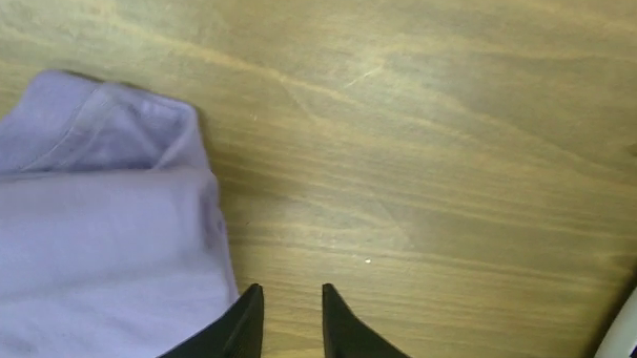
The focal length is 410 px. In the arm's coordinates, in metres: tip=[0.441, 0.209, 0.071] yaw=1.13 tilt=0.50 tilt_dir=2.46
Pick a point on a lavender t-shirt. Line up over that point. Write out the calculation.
Lavender t-shirt: pixel (95, 246)
Going straight down, the gripper lands at: (280, 239)
Offset right in the picture ≈ -0.071 m
Offset up in the picture ≈ 0.014 m
Picture right, in the arm's axes = (cos(yaw), sin(yaw)) = (cos(1.13), sin(1.13)) = (0.427, 0.904)
Picture up, in the arm's axes = (-sin(yaw), cos(yaw)) = (-0.904, 0.427)
Move = offset right · picture right + offset up · picture up = -0.071 · (0.427, 0.904) + 0.014 · (-0.904, 0.427) = (-0.043, -0.058) m
New position = tip + move = (0.441, 0.209) + (-0.043, -0.058) = (0.398, 0.151) m
Distance to move = √((-0.043)² + (-0.058)²) = 0.072 m
Lined up before the move (within 0.02 m)? 0.072 ≥ 0.02, so no
